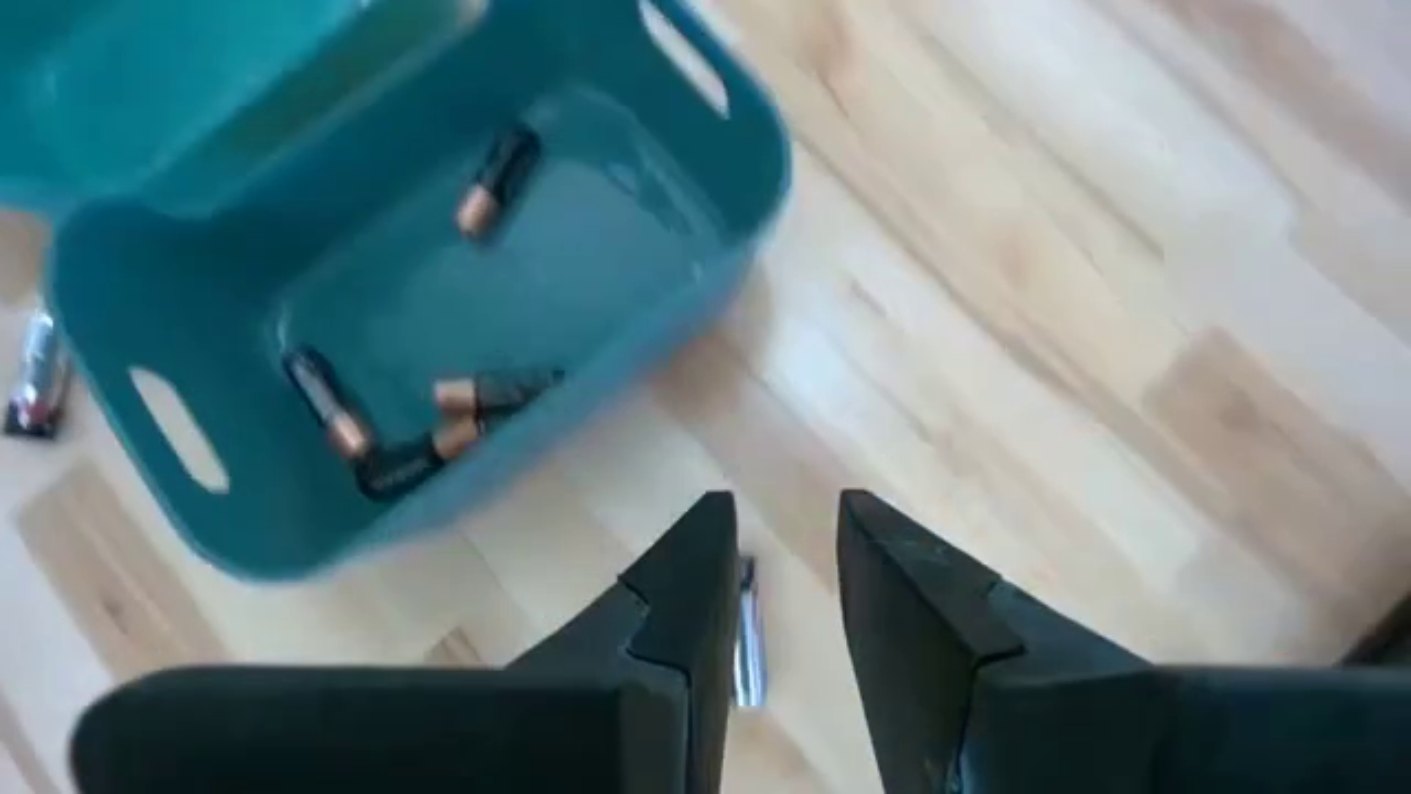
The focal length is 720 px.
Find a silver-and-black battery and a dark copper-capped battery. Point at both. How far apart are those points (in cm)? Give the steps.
Silver-and-black battery: pixel (40, 387), depth ~ 27.9 cm
Dark copper-capped battery: pixel (512, 157), depth ~ 28.5 cm
Gap in the image plane ~ 20.5 cm
Depth gap = 28.5 - 27.9 = 0.6 cm
Distance = sqrt(gap in the image plane**2 + depth gap**2) = sqrt(20.5**2 + 0.6**2) = 20.5 cm
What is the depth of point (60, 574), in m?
0.274
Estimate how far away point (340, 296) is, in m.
0.285
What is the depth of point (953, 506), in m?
0.259
